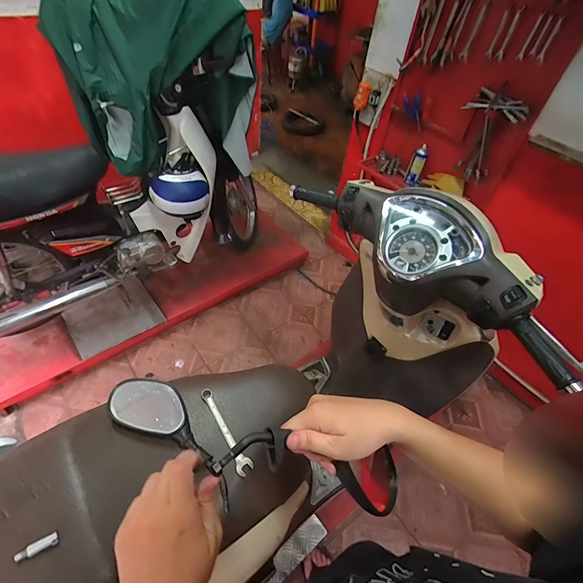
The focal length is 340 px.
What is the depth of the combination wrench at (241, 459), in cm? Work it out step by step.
Edge pixels: (207, 388), (246, 474)
True span across the line of sight ≈ 17.5 cm
Apparent span = sqrt((246 - 207)^2 + (474 - 388)^2) = 94 px
Depth = focal length * true span / apparent span = 340 * 17.5 / 94 = 63.3 cm
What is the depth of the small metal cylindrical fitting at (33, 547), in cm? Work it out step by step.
Edge pixels: (13, 560), (59, 536)
True span across the line of sight ≈ 6.8 cm
Apparent span = sqrt((59 - 13)^2 + (560 - 536)^2) = 52 px
Depth = focal length * true span / apparent span = 340 * 6.8 / 52 = 44.5 cm
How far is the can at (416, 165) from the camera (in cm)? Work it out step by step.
Edge pixels: (425, 143), (409, 186)
True span across the line of sight ≈ 21.3 cm
Apparent span = sqrt((425 - 409)^2 + (186 - 143)^2) = 46 px
Depth = focal length * true span / apparent span = 340 * 21.3 / 46 = 157.4 cm
